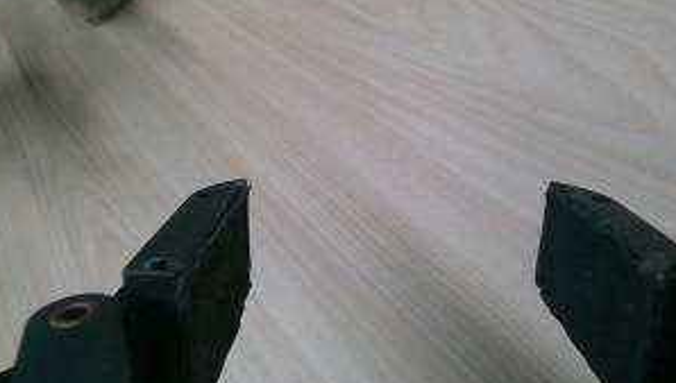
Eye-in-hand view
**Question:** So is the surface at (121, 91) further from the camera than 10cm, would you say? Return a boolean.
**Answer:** True

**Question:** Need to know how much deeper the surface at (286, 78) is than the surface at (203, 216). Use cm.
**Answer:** Depth difference is 14.7cm.

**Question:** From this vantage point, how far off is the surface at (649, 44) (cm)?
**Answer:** Close to 17.2cm.

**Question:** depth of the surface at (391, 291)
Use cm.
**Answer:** Roughly 16.1cm from the viewpoint.

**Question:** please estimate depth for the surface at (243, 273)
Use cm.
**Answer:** About 9.5cm.

